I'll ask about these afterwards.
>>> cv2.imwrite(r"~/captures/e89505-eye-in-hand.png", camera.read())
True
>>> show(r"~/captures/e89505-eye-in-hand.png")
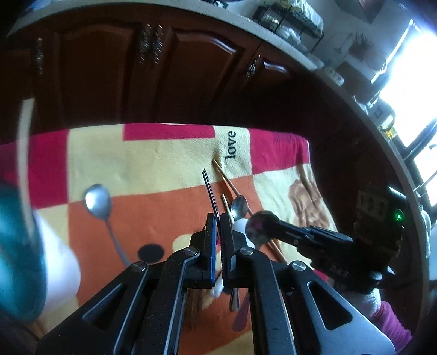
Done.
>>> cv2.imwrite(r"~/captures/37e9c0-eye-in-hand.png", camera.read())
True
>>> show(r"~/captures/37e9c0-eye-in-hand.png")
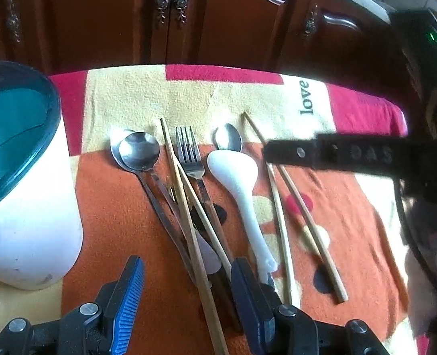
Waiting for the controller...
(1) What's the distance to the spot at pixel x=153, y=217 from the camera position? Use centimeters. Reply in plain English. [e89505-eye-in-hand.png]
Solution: As far as I can tell, the spot at pixel x=153, y=217 is 22.7 cm from the camera.
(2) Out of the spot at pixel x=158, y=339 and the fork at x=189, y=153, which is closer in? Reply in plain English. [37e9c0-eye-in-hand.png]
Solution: Of the spot at pixel x=158, y=339 and the fork at x=189, y=153, the shallower in depth is the spot at pixel x=158, y=339.
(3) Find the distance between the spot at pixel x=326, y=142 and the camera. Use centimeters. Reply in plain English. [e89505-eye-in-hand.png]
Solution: Relative to the camera, the spot at pixel x=326, y=142 sits at a depth of 69.1 cm.
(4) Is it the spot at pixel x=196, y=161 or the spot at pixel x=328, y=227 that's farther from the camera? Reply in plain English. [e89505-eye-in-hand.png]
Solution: Between the spot at pixel x=196, y=161 and the spot at pixel x=328, y=227, the one lying at greater depth is the spot at pixel x=328, y=227.
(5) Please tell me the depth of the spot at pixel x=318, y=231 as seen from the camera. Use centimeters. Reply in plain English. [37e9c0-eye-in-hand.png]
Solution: From the lens, the spot at pixel x=318, y=231 is about 22.6 cm away.
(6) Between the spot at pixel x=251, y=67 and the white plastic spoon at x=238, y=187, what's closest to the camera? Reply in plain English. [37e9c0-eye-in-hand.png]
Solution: Comparing how far the spot at pixel x=251, y=67 and the white plastic spoon at x=238, y=187 are from the camera, the nearer is the white plastic spoon at x=238, y=187.
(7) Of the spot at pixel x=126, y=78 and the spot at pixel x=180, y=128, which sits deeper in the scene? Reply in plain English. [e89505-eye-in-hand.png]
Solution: Between the spot at pixel x=126, y=78 and the spot at pixel x=180, y=128, the more distant from the lens is the spot at pixel x=126, y=78.
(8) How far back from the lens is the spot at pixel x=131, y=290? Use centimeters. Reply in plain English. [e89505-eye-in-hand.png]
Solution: The depth of the spot at pixel x=131, y=290 is 5.2 cm.
